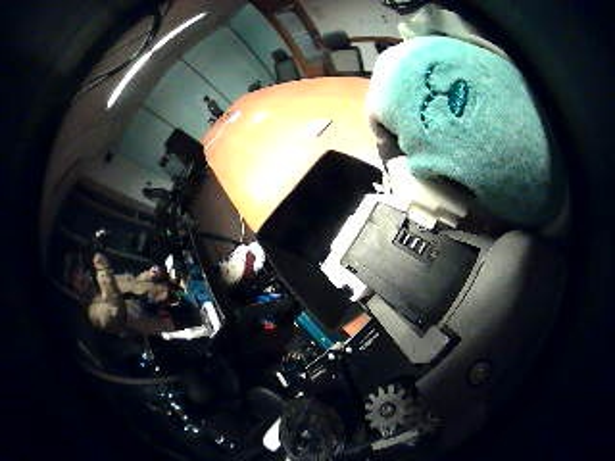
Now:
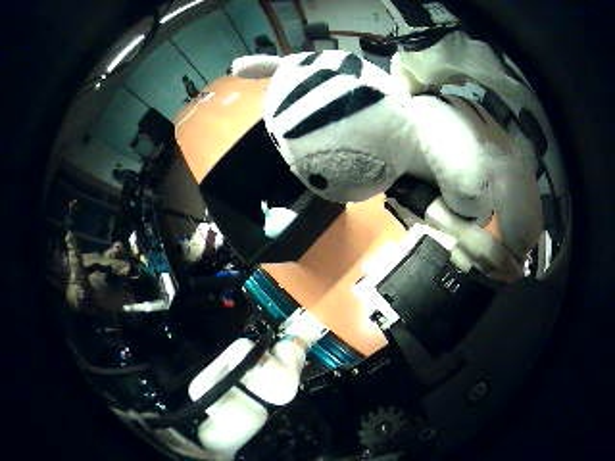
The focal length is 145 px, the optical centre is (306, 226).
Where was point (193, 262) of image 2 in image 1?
[231, 283]
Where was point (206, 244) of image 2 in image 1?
[246, 267]
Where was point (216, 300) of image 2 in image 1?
[257, 323]
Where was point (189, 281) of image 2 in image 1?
[234, 312]
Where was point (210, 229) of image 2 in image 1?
[249, 252]
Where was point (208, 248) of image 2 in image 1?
[247, 271]
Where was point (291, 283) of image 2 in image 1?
hidden
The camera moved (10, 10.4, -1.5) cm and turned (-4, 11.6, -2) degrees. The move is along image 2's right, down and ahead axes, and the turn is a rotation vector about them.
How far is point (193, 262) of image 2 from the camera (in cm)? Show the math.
In image 1: (231, 283)
Lens distortion: too large to triangulate
Estimated depth ~ 114.3 cm
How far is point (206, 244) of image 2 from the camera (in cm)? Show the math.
In image 1: (246, 267)
Lens distortion: too large to triangulate
Estimated depth ~ 117.8 cm
